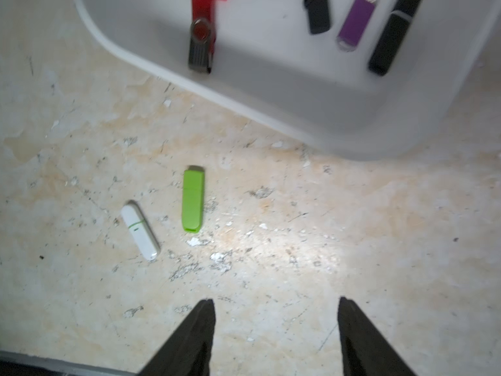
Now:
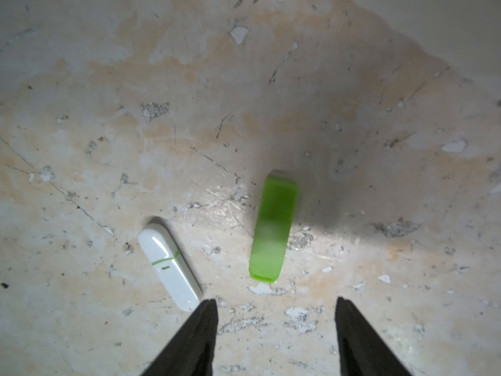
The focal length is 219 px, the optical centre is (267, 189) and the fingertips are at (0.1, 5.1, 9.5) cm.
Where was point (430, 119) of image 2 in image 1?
[261, 132]
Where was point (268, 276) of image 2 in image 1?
[193, 228]
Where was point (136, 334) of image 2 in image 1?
[119, 287]
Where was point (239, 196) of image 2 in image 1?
[175, 182]
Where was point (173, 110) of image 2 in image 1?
[139, 140]
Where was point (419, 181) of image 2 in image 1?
[265, 164]
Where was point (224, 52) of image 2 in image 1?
[161, 111]
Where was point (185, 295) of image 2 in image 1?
[149, 250]
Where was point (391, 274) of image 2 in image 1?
[266, 223]
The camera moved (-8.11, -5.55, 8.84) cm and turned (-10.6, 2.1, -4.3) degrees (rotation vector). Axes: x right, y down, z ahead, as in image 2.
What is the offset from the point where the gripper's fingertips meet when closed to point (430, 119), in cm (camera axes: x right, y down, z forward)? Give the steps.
Same point in image 1: (261, 132)
Lens distortion: small
With the camera's turn undone = (261, 132) rotated by (10.6, -2.1, 4.3) degrees = (258, 85)
Disparity in x = 258 - 430 = -172 px
Pixels from centre = 258 - 267 = -9 px
Depth = (focal length * move right - pixels from centre * move ahead) / disparity = (219 * (-8.11) - (-9) * 8.84) / (-172) = (-1776.09 - (-79.56)) / (-172) = -1696.53 / (-172) = 9.9 cm
Right of the camera: about 7.4 cm
Down from the camera: about -2.9 cm
From the fingertips = (right, down, depth) - fingertips = (7.4, -2.9, 9.9) - (0.1, 5.1, 9.5) = (7.3, -8.0, 0.4) cm
Between the fingers? no
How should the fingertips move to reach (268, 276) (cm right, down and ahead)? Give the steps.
Same point in image 1: (193, 228)
Lens distortion: small
With the camera's turn undone = (193, 228) rotated by (10.6, -2.1, 4.3) degrees = (184, 181)
Disparity in y = 181 - 276 = -95 px
Pixels from centre = 181 - 189 = -8 px
Depth = (focal length * move down - pixels from centre * move ahead) / disparity = (219 * (-5.55) - (-8) * 8.84) / (-95) = (-1215.45 - (-70.72)) / (-95) = -1144.73 / (-95) = 12.0 cm
Right of the camera: about 0.1 cm
Down from the camera: about 4.5 cm
From the fingertips = (right, down, depth) - fingertips = (0.1, 4.5, 12.0) - (0.1, 5.1, 9.5) = (0.0, -0.6, 2.5) cm
Between the fingers? no
